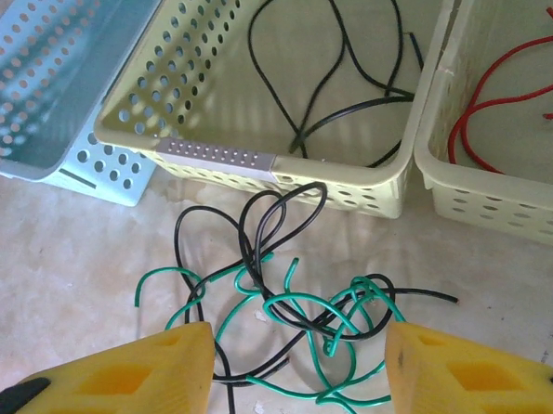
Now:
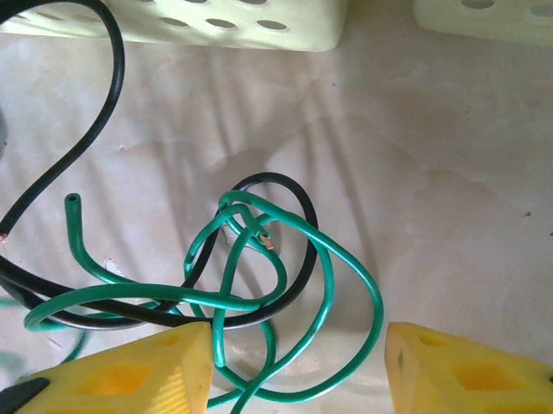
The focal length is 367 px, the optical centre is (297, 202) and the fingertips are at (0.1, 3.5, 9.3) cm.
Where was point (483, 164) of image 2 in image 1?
[467, 280]
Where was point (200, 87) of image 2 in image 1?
[330, 227]
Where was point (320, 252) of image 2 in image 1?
[392, 313]
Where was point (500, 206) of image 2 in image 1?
[476, 302]
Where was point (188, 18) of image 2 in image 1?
[337, 198]
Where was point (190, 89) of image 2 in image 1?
[325, 228]
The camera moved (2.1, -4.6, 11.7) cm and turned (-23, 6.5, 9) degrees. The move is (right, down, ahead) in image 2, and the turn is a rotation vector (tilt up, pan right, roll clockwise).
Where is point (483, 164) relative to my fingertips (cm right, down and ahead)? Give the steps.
Same point in image 1: (467, 280)
Lens distortion: small
Without the rotation = (467, 280) rotated by (23, -6.5, -9) degrees = (418, 107)
Disparity in x = 418 - 483 = -65 px
Pixels from centre = 418 - 297 = 121 px
Depth = (focal length · move right - pixels from centre · move ahead) / disparity = (367 · 2.1 - 121 · 11.7) / (-65) = (770.7 - 1415.7) / (-65) = -645 / (-65) = 9.9 cm
Right of the camera = (x - centre x) · depth / focal length = (483 - 297) · 9.9 / 367 = 5.0 cm
Down from the camera = (y - centre y) · depth / focal length = (164 - 202) · 9.9 / 367 = -1.0 cm
From the fingertips = (right, down, depth) - fingertips = (5.0, -1.0, 9.9) - (0.1, 3.5, 9.3) = (4.9, -4.5, 0.6) cm
Between the fingers? no
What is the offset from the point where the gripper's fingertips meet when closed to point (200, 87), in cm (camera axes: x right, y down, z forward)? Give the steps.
Same point in image 1: (330, 227)
Lens distortion: small
Without the rotation = (330, 227) rotated by (23, -6.5, -9) degrees = (280, 73)
Disparity in x = 280 - 200 = 80 px
Pixels from centre = 280 - 297 = -17 px
Depth = (focal length · move right - pixels from centre · move ahead) / disparity = (367 · 2.1 - (-17) · 11.7) / 80 = (770.7 - (-198.9)) / 80 = 969.6 / 80 = 12.1 cm
Right of the camera = (x - centre x) · depth / focal length = (200 - 297) · 12.1 / 367 = -3.2 cm
Down from the camera = (y - centre y) · depth / focal length = (87 - 202) · 12.1 / 367 = -3.8 cm
From the fingertips = (right, down, depth) - fingertips = (-3.2, -3.8, 12.1) - (0.1, 3.5, 9.3) = (-3.3, -7.3, 2.8) cm
Between the fingers? no
